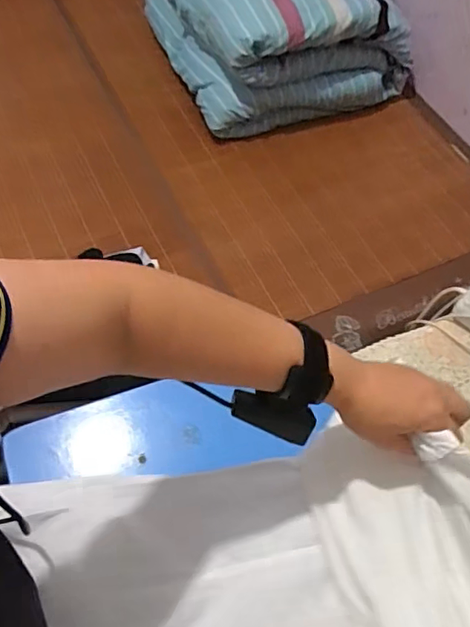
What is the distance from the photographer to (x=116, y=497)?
52.9 cm

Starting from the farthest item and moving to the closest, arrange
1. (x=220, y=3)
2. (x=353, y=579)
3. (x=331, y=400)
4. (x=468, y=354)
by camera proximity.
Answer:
(x=220, y=3)
(x=468, y=354)
(x=353, y=579)
(x=331, y=400)

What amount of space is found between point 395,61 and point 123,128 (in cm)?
71.5

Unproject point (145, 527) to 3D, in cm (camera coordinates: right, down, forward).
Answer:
(-9.3, 22.4, 51.5)

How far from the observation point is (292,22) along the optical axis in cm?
120.2

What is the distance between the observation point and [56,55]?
1535mm

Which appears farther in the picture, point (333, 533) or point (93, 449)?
point (93, 449)

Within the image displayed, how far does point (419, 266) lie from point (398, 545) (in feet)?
2.824

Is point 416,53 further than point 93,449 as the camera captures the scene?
Yes

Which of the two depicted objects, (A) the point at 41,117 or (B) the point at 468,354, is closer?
(B) the point at 468,354

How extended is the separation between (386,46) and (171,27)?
53.9 cm

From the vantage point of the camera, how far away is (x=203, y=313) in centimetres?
36.0

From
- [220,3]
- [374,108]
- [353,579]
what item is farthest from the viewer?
[374,108]

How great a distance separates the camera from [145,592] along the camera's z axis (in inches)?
19.04

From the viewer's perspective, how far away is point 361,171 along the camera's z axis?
4.104 ft

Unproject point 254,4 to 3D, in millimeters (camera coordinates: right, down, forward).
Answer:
(35, -661, 1237)

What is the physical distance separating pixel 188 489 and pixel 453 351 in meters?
0.390

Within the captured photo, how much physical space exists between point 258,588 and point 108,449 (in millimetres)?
221

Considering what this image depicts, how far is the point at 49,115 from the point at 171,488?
4.150ft

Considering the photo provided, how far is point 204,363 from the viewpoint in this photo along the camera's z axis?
0.365 m

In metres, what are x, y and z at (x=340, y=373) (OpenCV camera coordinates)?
(0.079, 0.050, 0.407)

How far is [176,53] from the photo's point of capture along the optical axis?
1.468 metres

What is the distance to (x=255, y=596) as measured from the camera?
478 millimetres
